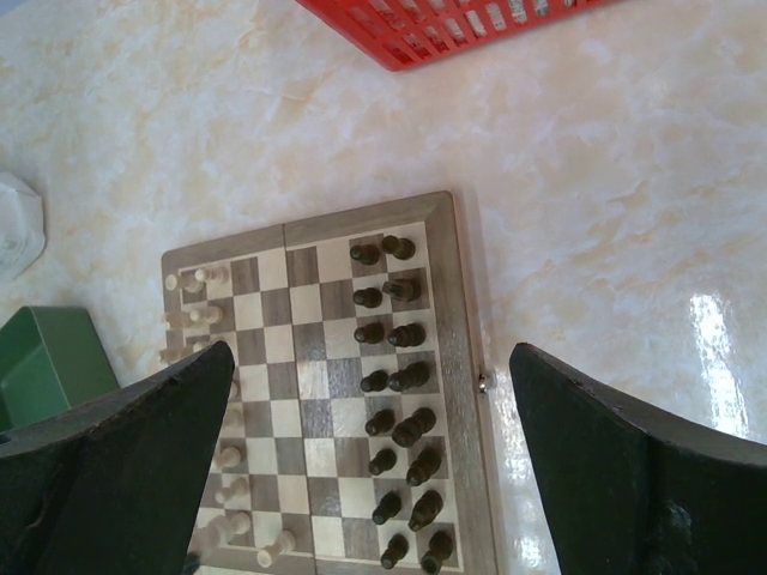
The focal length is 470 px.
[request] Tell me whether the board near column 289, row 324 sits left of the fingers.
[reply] Yes.
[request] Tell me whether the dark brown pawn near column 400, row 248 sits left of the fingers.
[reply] No.
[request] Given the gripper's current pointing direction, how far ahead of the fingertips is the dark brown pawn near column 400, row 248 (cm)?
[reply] 15.6 cm.
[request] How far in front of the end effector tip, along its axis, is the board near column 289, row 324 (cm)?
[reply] 14.9 cm.
